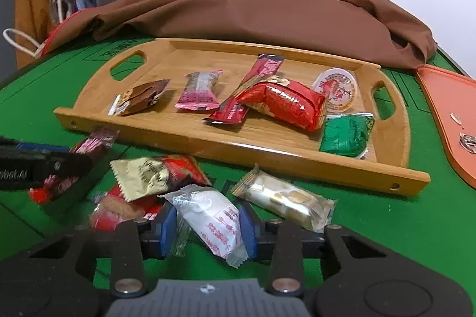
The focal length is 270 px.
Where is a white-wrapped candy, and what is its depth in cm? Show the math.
Location: (204, 208)
Opposite edges: (197, 234), (231, 203)
Span in the image = sqrt((231 - 197)^2 + (234 - 203)^2) = 46 px
Actual span ≈ 2.5 cm
Distance from the camera = focal length * actual span / span in the image = 270 * 2.5 / 46 = 14.7 cm
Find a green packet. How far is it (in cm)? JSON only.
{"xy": [345, 136], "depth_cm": 20.4}
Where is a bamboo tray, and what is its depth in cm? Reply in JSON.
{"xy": [279, 146], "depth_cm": 20.4}
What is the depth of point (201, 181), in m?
0.197
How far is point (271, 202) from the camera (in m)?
0.185
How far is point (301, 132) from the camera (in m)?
0.246
